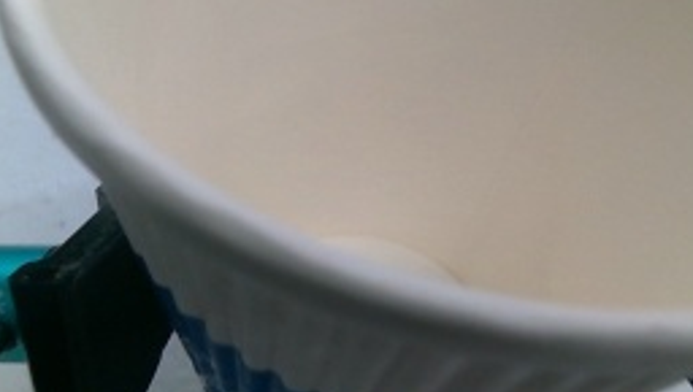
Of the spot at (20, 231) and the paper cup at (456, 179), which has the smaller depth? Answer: the paper cup at (456, 179)
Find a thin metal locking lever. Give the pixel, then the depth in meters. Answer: not found
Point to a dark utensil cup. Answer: not visible
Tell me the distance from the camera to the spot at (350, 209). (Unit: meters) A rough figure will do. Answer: approx. 0.12 m
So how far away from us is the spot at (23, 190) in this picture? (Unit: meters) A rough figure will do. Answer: approx. 0.14 m
